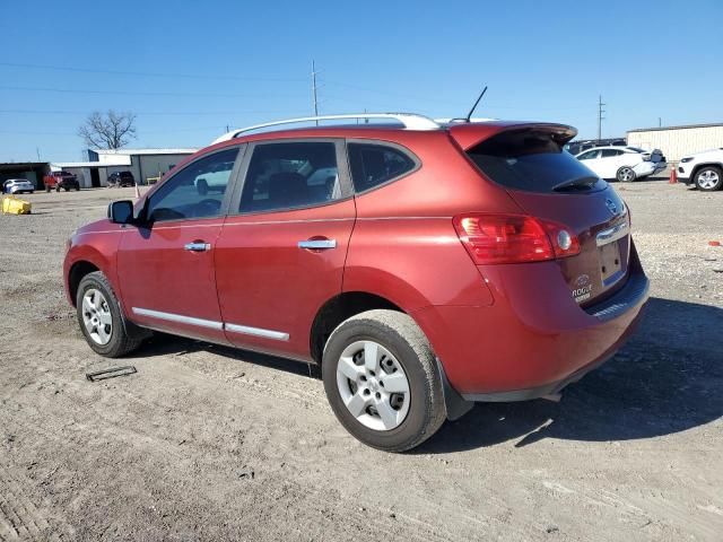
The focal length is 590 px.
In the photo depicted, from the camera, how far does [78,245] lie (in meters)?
5.16

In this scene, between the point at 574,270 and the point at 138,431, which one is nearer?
the point at 574,270

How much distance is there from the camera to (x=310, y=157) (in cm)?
365

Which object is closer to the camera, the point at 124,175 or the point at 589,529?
the point at 589,529

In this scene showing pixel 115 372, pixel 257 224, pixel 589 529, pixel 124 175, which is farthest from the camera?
pixel 124 175

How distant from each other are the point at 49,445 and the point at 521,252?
9.65 feet

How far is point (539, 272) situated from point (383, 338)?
857mm

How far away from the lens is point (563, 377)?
2883mm

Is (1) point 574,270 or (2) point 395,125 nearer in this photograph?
(1) point 574,270

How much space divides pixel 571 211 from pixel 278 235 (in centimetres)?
167

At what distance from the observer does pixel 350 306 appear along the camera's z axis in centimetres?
348

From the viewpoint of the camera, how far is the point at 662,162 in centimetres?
2569

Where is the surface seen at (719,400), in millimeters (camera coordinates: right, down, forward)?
(2262, 818, 3729)

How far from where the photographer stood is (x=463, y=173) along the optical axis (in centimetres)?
300

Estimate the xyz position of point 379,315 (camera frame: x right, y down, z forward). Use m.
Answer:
(0.09, 0.24, 3.15)

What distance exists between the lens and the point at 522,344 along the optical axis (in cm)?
276

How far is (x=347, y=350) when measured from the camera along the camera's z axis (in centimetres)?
330

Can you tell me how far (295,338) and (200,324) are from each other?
0.95m

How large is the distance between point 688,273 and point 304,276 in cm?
555

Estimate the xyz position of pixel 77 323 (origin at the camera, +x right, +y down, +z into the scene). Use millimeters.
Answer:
(-3068, 567, 6363)

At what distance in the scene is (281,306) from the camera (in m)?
3.61

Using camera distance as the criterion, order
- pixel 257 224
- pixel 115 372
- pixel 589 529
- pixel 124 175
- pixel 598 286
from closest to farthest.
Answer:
pixel 589 529
pixel 598 286
pixel 257 224
pixel 115 372
pixel 124 175

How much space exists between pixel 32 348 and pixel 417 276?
422 centimetres
